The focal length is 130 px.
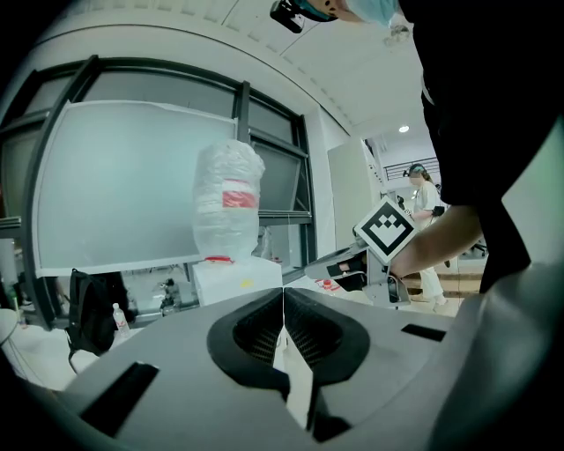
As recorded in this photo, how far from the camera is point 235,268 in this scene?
0.467 meters

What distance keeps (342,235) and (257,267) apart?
1.179 m

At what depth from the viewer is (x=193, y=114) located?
0.841 metres

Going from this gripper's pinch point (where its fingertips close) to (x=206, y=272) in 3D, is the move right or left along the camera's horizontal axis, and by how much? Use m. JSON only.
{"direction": "left", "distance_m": 0.282}

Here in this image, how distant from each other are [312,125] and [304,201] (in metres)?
1.129

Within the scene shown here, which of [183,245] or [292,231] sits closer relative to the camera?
[183,245]

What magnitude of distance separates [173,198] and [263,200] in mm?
842

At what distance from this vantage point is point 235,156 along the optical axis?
1.450ft

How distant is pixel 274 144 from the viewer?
1.341 m

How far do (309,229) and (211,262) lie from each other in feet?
4.542

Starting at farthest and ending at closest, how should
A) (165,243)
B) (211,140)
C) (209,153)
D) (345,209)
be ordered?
(345,209) > (211,140) > (165,243) > (209,153)

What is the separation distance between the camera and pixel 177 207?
2.728 ft

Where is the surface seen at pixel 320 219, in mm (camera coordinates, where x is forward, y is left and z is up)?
(1594, -462, 54)

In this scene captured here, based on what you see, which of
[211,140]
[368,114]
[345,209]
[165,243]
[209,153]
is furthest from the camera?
[368,114]

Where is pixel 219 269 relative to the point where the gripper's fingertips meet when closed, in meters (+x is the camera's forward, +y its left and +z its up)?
(0.344, 0.242, -0.115)

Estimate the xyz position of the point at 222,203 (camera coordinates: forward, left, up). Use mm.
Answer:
(434, 209, 71)

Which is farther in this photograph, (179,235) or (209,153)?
(179,235)

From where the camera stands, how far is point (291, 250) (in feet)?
6.118

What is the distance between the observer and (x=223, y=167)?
0.425 m

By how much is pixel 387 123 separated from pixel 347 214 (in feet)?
7.377

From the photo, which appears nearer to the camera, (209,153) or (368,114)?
(209,153)

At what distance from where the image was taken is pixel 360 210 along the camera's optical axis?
1.235 meters

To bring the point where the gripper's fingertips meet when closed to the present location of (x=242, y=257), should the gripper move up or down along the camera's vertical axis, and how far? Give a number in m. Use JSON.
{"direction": "down", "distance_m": 0.079}

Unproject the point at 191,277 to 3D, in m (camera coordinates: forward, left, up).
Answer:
(0.951, 0.771, -0.457)

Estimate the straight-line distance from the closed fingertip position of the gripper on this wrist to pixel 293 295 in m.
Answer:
0.015

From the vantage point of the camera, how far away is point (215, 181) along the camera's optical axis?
423 mm

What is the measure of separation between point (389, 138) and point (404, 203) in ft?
17.314
